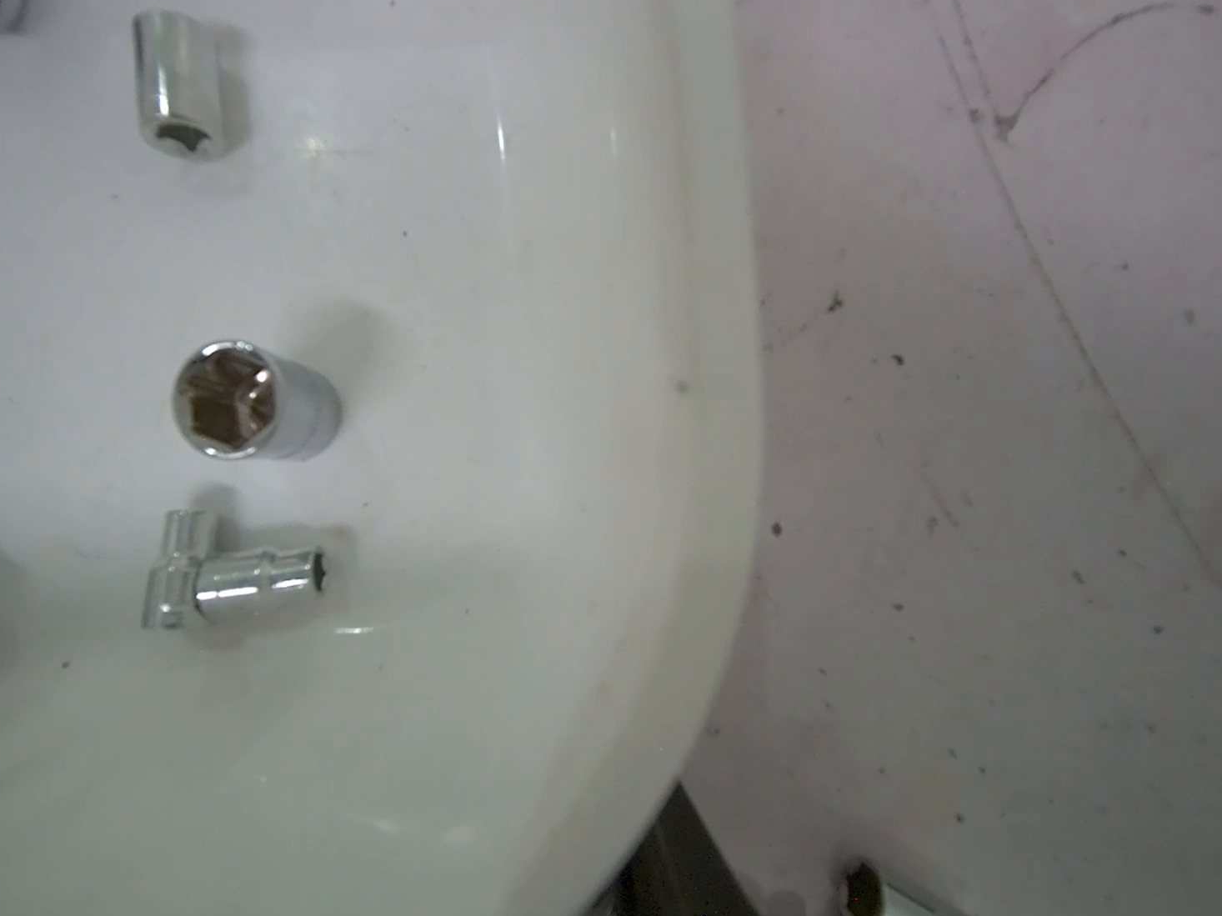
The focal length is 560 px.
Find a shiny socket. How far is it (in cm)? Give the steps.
Location: (255, 407)
Endpoints: (172, 400), (338, 400)
Span in pixels = 338 - 172 = 166 px
Real span ~ 2.6 cm
Distance from the camera = focal length * real span / span in pixels = 560 * 2.6 / 166 = 8.8 cm
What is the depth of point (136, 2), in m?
0.108
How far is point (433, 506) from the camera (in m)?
0.106
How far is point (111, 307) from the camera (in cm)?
10.6
